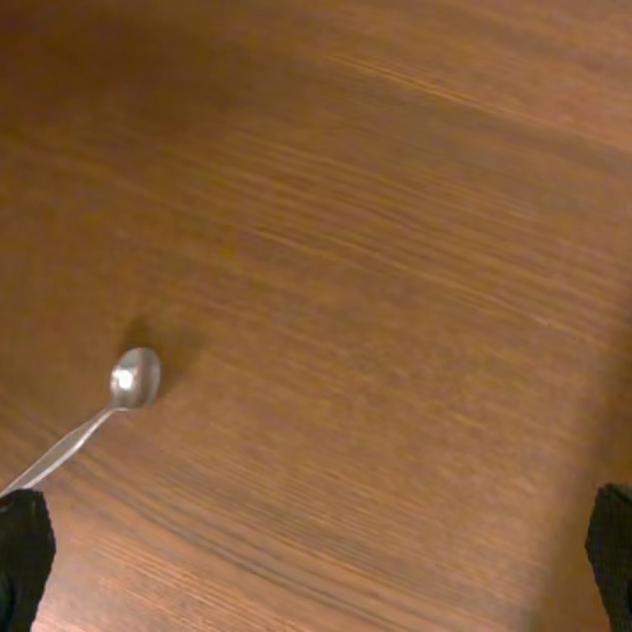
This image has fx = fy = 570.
Prompt: Quick check: fingertips to the thin metal utensil at (134, 385), along the approach axis, how far, in inches? Round it. Tell me briefly.
Response: 7 in along the approach axis.

Prompt: Is the gripper currently to the right of the thin metal utensil at (134, 385), so that it must move left? True or false?
Response: true

